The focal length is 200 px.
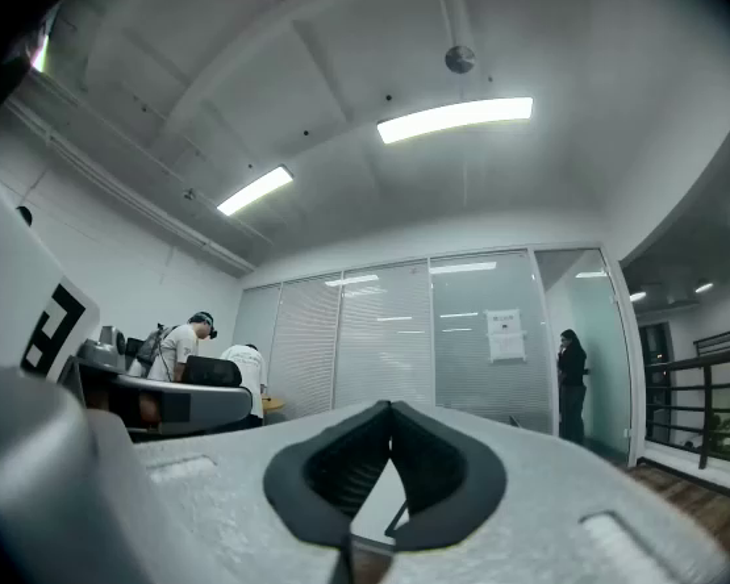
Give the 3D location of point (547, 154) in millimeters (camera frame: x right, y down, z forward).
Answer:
(2273, -1819, 1632)

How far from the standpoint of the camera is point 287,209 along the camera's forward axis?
3.113m

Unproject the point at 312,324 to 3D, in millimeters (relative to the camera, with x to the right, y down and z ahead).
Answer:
(-668, 402, 2466)

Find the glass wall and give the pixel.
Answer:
(307, 347)

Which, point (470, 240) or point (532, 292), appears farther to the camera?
point (470, 240)

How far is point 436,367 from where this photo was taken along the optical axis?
67.29 inches

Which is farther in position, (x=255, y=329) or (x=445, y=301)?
(x=255, y=329)

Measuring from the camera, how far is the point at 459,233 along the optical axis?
2.106 m

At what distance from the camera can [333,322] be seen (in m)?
2.347

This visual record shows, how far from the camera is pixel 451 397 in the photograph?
1.551 meters

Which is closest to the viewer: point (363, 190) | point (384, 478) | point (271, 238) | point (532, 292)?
point (384, 478)

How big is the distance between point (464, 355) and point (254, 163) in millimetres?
3495

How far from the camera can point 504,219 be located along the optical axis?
1.929 m

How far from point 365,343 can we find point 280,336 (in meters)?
1.276

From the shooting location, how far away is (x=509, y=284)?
1.676m

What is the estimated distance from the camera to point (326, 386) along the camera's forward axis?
2086 mm

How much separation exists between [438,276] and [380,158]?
1.698 meters

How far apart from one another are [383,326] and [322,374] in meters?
0.891
